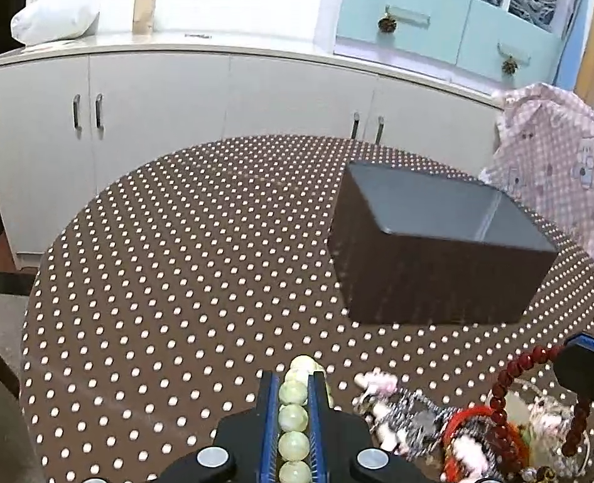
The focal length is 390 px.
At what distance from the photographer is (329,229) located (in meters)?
0.318

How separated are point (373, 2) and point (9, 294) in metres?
1.439

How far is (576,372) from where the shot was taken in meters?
0.107

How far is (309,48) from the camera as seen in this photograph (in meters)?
1.034

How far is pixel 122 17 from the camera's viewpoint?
3.794 ft

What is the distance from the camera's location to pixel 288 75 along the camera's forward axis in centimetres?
91.7

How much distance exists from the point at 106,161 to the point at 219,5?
2.289ft

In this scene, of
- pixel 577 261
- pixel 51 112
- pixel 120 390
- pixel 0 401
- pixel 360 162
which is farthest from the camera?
pixel 51 112

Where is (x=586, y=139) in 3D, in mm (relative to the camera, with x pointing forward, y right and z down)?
(743, 711, -278)

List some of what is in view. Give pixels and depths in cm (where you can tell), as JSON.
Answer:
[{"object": "pale green bead bracelet", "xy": [294, 446]}, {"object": "dotted tablecloth", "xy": [166, 277], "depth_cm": 23.9}, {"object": "open dark box", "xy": [436, 252], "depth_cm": 20.7}]

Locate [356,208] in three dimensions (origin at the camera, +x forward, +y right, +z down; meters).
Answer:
(0.236, 0.036, -0.021)

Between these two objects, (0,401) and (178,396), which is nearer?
(178,396)

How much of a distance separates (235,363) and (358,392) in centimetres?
6.5

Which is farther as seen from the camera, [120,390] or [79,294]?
[79,294]

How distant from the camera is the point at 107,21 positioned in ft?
3.773

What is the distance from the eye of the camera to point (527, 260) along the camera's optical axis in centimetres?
21.9

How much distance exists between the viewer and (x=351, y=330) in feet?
0.739

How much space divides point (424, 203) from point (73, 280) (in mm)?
229
